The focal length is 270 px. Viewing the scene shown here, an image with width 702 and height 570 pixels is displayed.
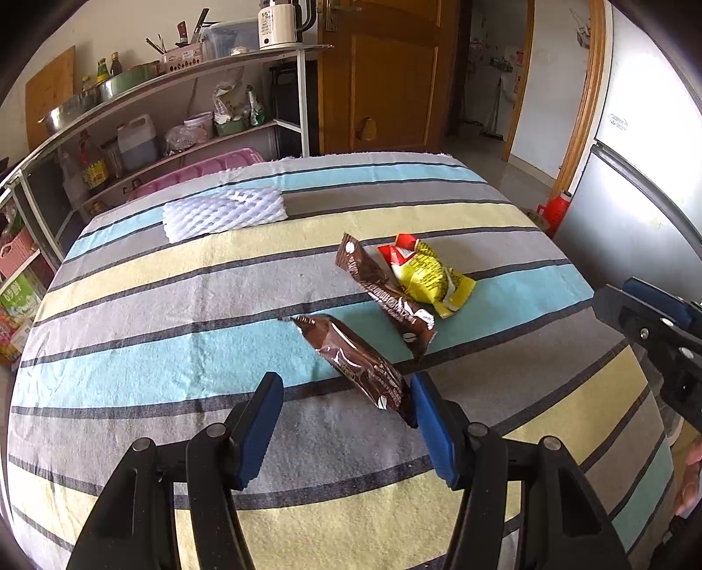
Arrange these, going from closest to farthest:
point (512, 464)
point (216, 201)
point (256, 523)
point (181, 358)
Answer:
point (512, 464), point (256, 523), point (181, 358), point (216, 201)

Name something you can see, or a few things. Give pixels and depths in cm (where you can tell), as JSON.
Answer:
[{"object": "white foam net", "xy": [223, 213]}, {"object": "yellow-red wrapper", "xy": [430, 276], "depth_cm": 15.6}, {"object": "striped tablecloth", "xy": [175, 350], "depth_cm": 13.8}, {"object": "brown wrapper", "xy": [355, 359], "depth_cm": 12.1}]

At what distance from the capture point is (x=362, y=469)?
10.4 centimetres

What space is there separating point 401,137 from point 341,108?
39.4 cm

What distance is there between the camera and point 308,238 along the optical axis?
205mm

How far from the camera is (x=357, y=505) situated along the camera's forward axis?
0.306ft

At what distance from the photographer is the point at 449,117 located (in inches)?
83.15

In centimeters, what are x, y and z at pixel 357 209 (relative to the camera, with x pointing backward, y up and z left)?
(-23.3, 8.8, -0.8)

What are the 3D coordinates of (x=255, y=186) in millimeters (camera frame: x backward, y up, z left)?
(-268, 135, 103)

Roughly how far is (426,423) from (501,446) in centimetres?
3.2

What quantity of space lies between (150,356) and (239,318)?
2.60 inches

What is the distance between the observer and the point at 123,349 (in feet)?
0.442

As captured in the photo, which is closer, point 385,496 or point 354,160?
point 385,496

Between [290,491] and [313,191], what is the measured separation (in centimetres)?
25.5

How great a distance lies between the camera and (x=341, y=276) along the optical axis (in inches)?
7.03

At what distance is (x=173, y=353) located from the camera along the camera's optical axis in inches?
5.38

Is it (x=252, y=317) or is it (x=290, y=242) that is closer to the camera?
(x=252, y=317)

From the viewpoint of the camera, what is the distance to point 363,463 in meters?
0.106
